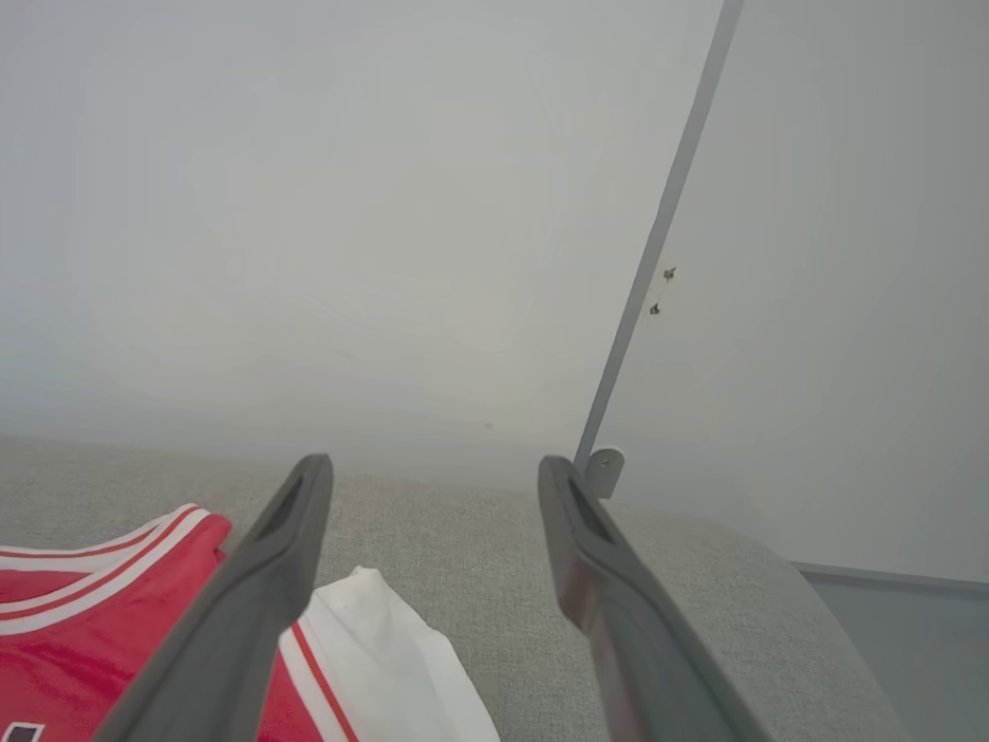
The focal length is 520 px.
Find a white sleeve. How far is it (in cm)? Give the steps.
Position in the image: (371, 662)
Endpoints: (316, 724), (453, 650)
Span in pixels = √((453 - 316)² + (724 - 650)²) = 156 px
True span ≈ 7.3 cm
Distance = focal length · true span / span in pixels = 520 · 7.3 / 156 = 24.3 cm
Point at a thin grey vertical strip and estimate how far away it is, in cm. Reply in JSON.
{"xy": [629, 313], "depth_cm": 46.1}
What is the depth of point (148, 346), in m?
0.480
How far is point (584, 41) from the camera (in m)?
0.350
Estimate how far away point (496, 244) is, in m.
0.427
